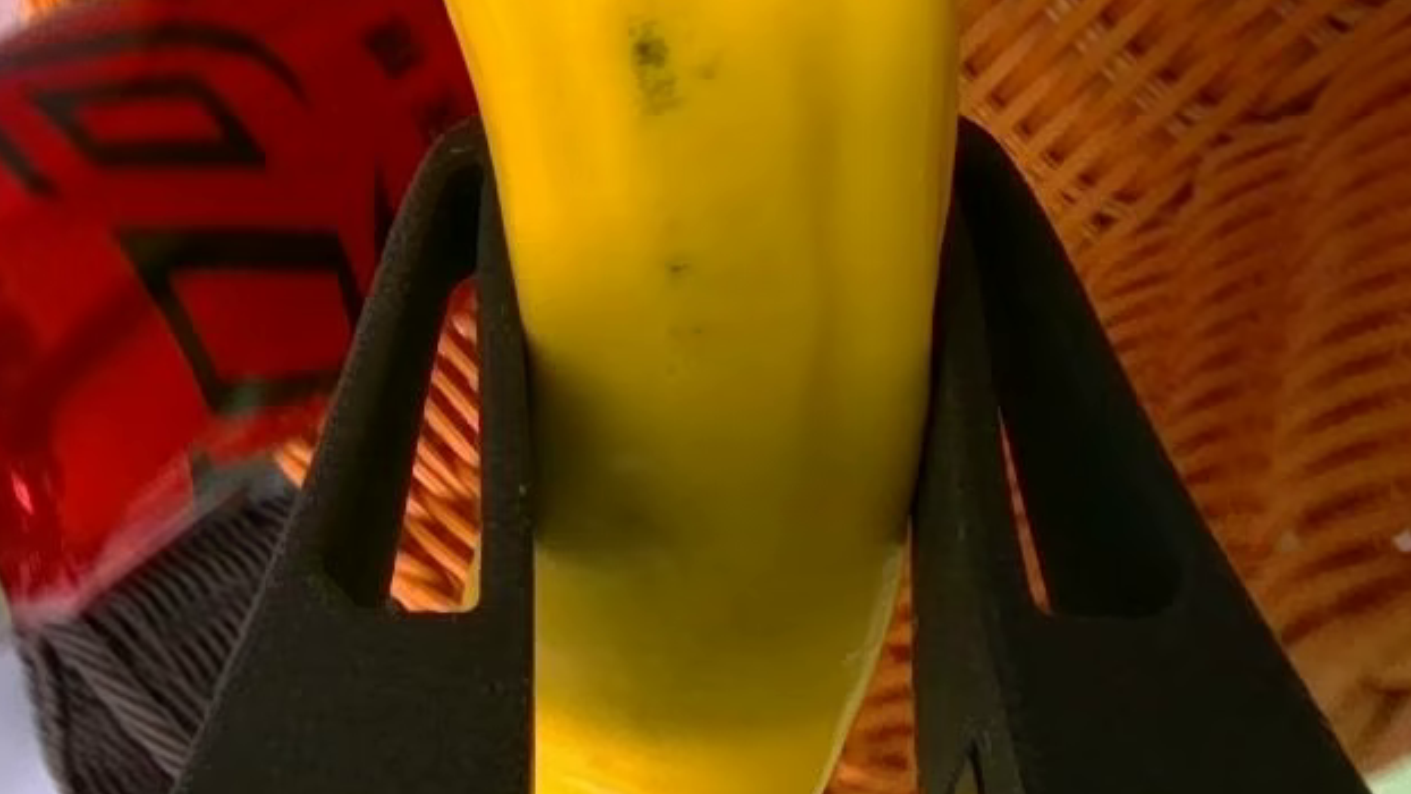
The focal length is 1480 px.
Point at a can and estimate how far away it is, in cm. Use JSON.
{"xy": [37, 277], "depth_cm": 15.3}
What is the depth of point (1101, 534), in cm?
9.1
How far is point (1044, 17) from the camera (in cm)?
20.3
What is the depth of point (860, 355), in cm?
9.8
